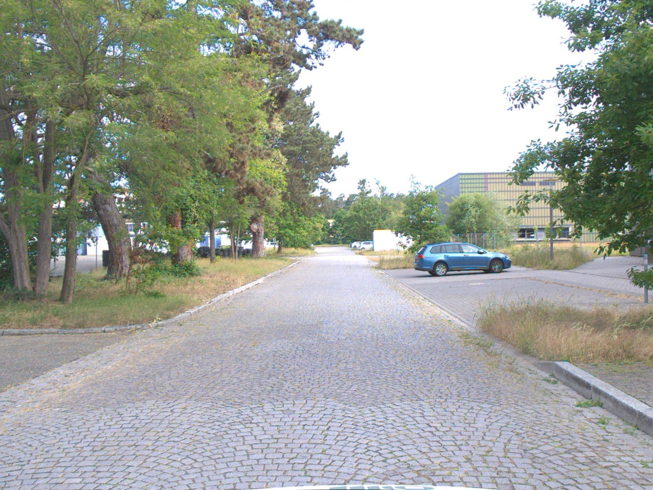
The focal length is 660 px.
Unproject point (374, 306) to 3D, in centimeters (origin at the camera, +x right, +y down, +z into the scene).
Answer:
(121, 145, 1646)

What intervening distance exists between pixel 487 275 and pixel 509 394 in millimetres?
22414

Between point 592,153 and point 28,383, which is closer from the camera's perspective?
point 28,383

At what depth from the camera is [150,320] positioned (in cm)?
1371

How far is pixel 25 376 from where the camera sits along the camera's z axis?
28.1 ft

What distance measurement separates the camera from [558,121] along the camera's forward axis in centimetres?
1065

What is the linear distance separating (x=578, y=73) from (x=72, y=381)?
319 inches

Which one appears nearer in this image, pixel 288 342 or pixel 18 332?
pixel 288 342

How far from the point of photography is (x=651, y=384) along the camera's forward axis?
6.44 meters

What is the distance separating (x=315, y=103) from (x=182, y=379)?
49785 mm

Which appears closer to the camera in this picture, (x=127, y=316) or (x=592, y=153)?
(x=592, y=153)

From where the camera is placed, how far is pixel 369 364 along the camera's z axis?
840cm

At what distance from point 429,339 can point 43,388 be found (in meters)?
5.80

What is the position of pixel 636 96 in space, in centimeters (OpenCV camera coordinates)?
(411, -187, 861)

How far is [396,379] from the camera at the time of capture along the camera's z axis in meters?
7.43

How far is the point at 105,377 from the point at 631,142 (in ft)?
24.3

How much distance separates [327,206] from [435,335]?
4806 centimetres

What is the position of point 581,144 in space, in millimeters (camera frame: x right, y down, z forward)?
(3905, -1465, 9967)

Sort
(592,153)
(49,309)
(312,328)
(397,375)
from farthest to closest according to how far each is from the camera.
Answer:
1. (49,309)
2. (312,328)
3. (592,153)
4. (397,375)

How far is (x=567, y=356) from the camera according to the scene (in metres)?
8.07

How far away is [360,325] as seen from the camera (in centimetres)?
1258

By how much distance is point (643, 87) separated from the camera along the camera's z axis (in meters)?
8.95

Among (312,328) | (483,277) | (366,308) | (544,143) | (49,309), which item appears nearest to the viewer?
(544,143)
